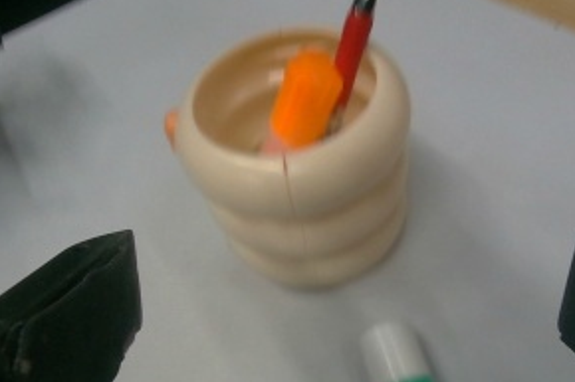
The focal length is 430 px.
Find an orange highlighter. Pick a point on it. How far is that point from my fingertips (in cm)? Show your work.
Where the fingertips would meet: at (338, 248), depth ≈ 11.2 cm
Orange highlighter: at (312, 82), depth ≈ 17.8 cm
Ahead = object depth − fingertip depth = 17.8 − 11.2 = 6.6 cm
Right of the fingertips ≈ -0.6 cm
Down from the fingertips ≈ -6.5 cm
Straight-line distance = √(ahead² + right² + down²) = √(6.6² + (-0.6)² + (-6.5)²) = 9.3 cm
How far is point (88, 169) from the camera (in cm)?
31.8
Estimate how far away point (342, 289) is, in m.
0.230
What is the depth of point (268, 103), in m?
0.235
